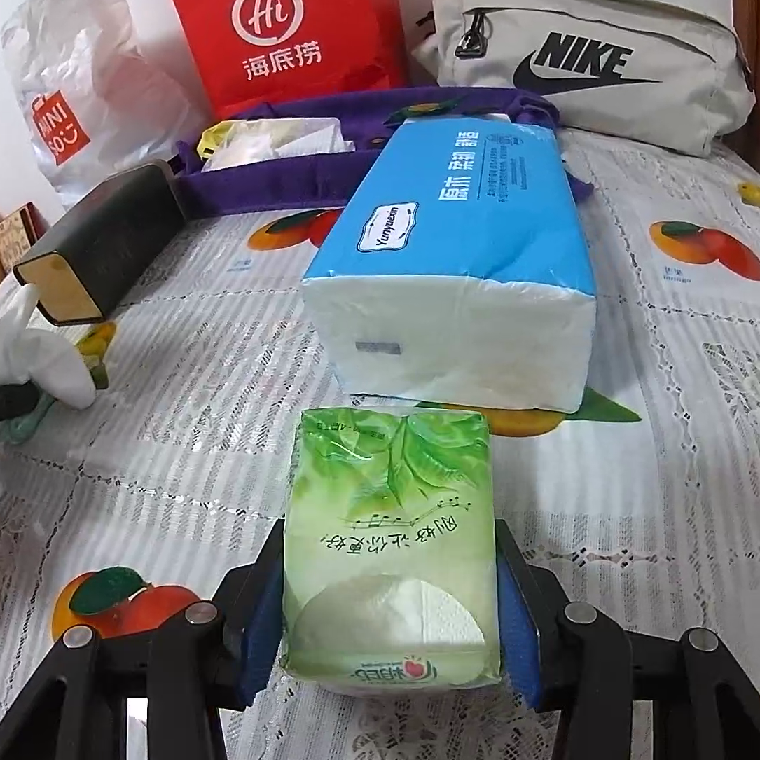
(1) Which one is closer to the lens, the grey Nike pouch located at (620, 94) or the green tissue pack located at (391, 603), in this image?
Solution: Going with the green tissue pack.
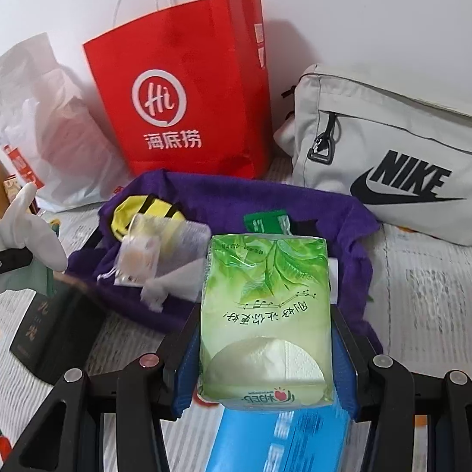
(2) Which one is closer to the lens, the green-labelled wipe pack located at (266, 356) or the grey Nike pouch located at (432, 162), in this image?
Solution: Going with the green-labelled wipe pack.
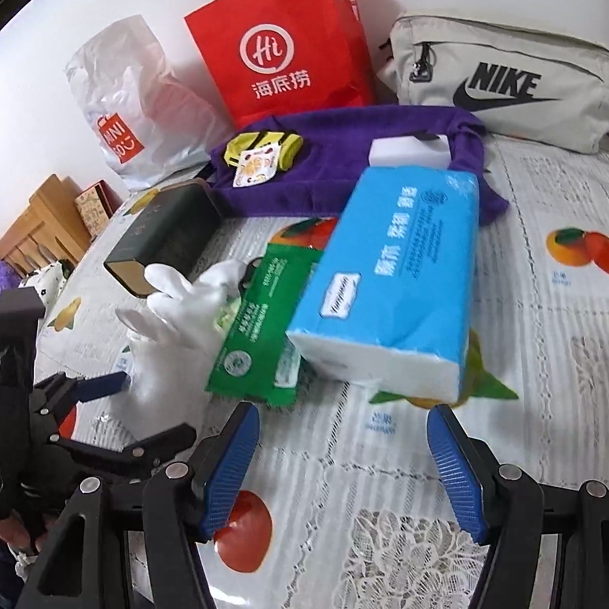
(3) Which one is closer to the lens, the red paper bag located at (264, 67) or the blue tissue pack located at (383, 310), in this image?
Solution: Going with the blue tissue pack.
